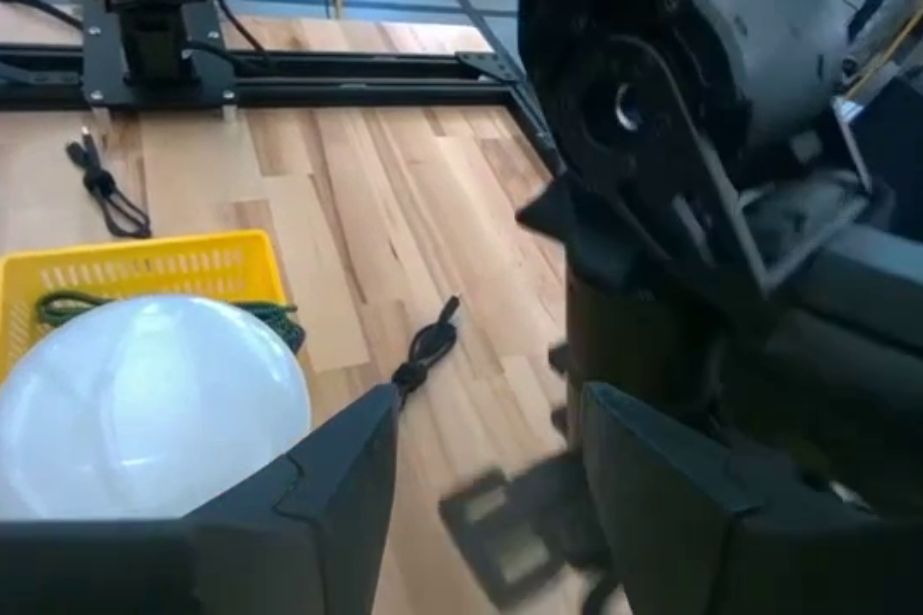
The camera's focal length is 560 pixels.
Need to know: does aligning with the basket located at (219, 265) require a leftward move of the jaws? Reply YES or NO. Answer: YES
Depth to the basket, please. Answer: About 37.6 cm from the camera.
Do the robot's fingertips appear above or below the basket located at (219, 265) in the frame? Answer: In the frame, the robot's fingertips are below the basket located at (219, 265).
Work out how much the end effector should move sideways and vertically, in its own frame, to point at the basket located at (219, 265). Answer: Move 16.3 cm to the left and 4.8 cm down.
